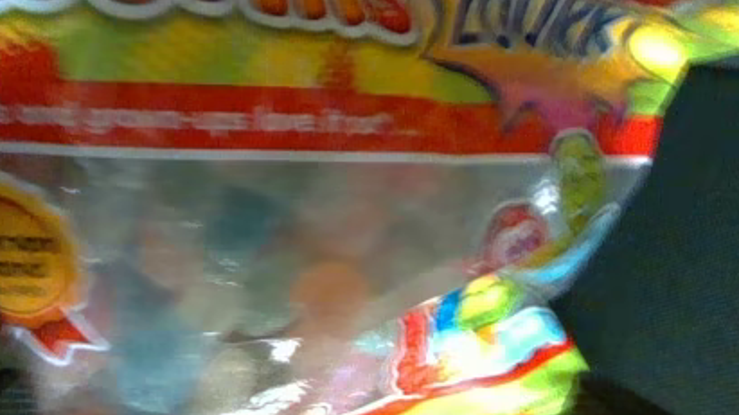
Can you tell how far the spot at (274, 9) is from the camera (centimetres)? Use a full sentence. The spot at (274, 9) has a depth from the camera of 8.3 centimetres.
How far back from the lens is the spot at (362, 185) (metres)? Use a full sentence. The distance from the camera to the spot at (362, 185) is 0.097 metres.
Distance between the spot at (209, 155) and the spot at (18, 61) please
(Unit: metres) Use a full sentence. The 3D distance between the spot at (209, 155) and the spot at (18, 61) comes to 0.029 metres.
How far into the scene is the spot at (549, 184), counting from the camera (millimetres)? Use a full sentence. The distance from the camera to the spot at (549, 184) is 115 millimetres.
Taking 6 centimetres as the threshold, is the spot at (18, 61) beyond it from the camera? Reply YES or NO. YES
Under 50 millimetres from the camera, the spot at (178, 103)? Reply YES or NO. NO
